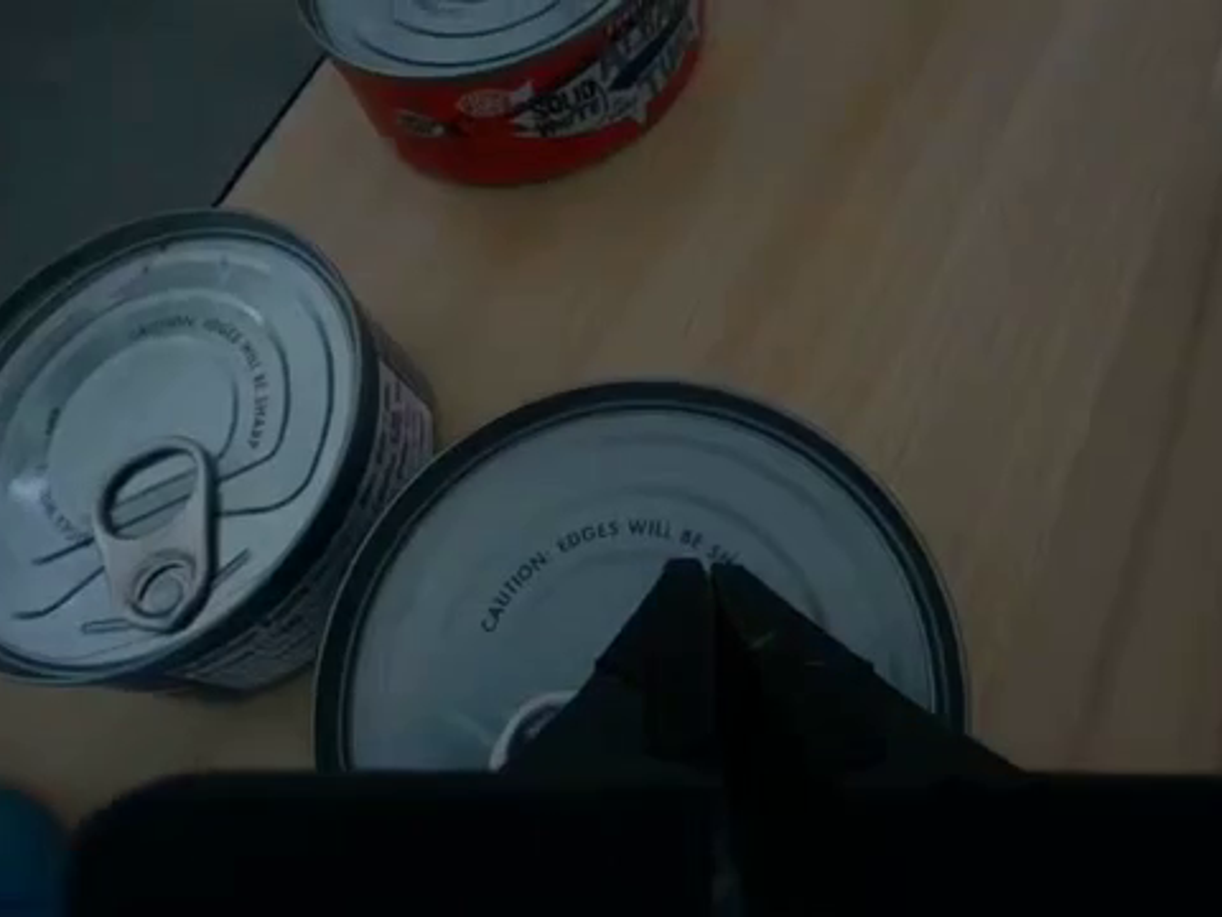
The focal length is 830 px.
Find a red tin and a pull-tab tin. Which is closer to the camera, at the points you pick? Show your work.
Red tin: pixel (507, 72), depth ≈ 15.8 cm
Pull-tab tin: pixel (161, 485), depth ≈ 13.5 cm
Depths: 13.5 < 15.8
Closer to the camera: pull-tab tin
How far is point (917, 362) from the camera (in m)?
0.15
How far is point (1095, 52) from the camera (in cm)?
17.1
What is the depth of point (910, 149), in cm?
17.1
